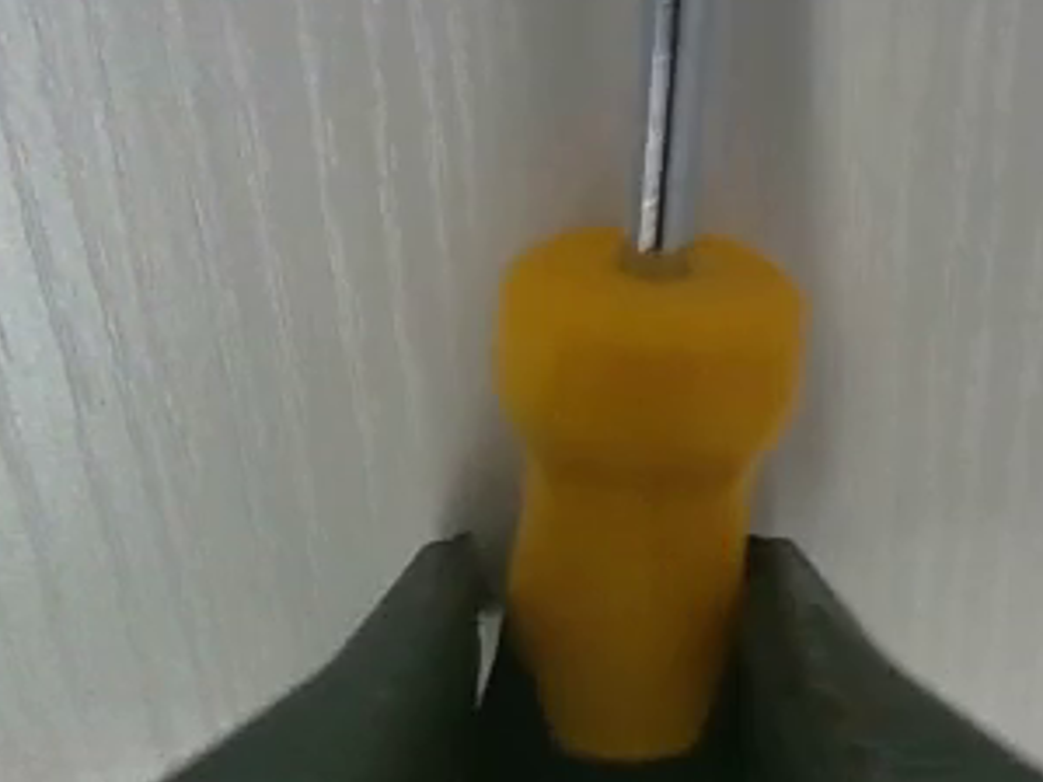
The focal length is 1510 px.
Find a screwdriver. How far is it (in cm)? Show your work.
Pixel: (654, 315)
Edges: (497, 370), (796, 395)
Span in the image = sqrt((796 - 497)^2 + (395 - 370)^2) = 300 px
True span ≈ 2.6 cm
Depth = focal length * true span / span in the image = 1510 * 2.6 / 300 = 13.1 cm
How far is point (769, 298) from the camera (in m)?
0.13
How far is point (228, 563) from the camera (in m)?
0.15
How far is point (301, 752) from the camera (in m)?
0.09
